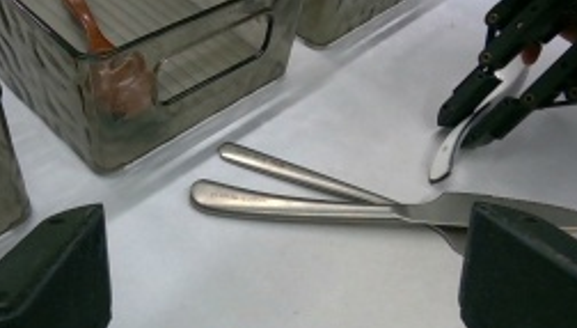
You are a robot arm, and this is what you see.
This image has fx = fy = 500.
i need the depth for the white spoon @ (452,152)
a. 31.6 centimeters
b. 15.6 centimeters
a
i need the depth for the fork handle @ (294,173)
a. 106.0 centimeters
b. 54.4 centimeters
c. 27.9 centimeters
c
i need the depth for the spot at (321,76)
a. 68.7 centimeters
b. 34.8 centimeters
b
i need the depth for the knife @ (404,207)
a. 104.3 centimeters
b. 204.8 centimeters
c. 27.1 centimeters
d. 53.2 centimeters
c
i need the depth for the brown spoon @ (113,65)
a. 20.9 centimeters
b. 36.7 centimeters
a
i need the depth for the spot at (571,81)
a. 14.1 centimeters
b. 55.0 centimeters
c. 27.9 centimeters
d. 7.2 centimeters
c
